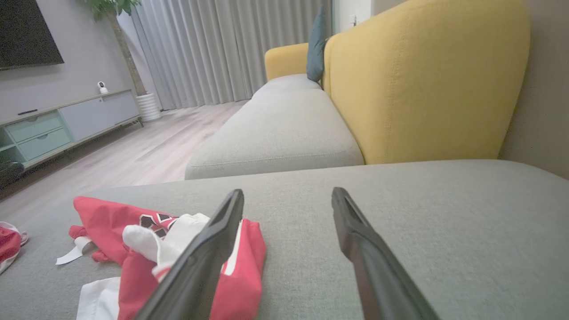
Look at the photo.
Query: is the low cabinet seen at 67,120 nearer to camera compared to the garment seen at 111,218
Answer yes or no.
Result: no
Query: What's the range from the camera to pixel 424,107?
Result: Close to 47.7 centimeters.
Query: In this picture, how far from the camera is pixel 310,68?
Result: 179.2 centimeters or so.
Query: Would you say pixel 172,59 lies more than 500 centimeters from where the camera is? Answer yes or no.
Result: no
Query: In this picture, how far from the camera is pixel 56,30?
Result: Somewhere near 210.6 centimeters.
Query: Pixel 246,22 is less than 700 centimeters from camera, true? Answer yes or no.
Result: yes
